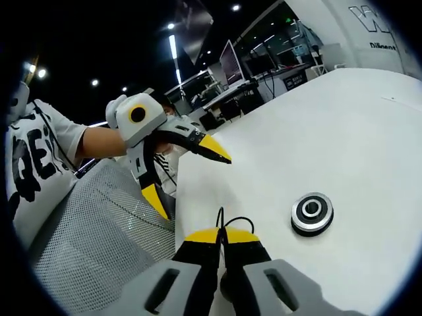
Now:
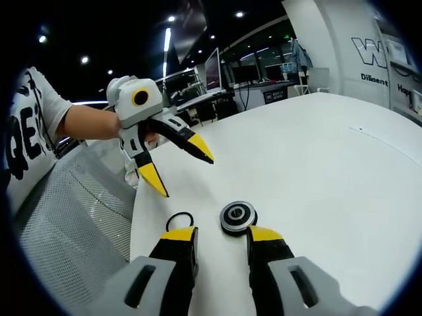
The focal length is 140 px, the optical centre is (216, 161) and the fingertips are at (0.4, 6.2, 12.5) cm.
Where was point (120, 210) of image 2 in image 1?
[159, 221]
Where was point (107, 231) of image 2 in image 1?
[147, 246]
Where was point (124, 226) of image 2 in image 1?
[166, 238]
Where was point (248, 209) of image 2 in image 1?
[325, 203]
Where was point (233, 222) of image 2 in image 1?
[307, 220]
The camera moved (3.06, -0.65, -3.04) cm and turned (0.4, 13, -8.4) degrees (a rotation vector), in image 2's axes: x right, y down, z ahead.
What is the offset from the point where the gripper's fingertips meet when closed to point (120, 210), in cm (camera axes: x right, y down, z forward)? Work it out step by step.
Match in image 1: (159, 221)
Lens distortion: too large to triangulate
Depth by eye ≈ 22.1 cm
Right of the camera ≈ -19.6 cm
Down from the camera ≈ 10.0 cm
Offset = (right, down, depth) − fingertips = (-19.6, 10.0, 22.1) − (0.4, 6.2, 12.5) = (-20.0, 3.8, 9.6) cm
Between the fingers? no
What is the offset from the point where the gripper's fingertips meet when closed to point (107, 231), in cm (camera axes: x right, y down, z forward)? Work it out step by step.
Match in image 1: (147, 246)
Lens distortion: too large to triangulate
Depth by eye ≈ 15.6 cm
Right of the camera ≈ -18.3 cm
Down from the camera ≈ 11.7 cm
Offset = (right, down, depth) − fingertips = (-18.3, 11.7, 15.6) − (0.4, 6.2, 12.5) = (-18.7, 5.5, 3.1) cm
Between the fingers? no
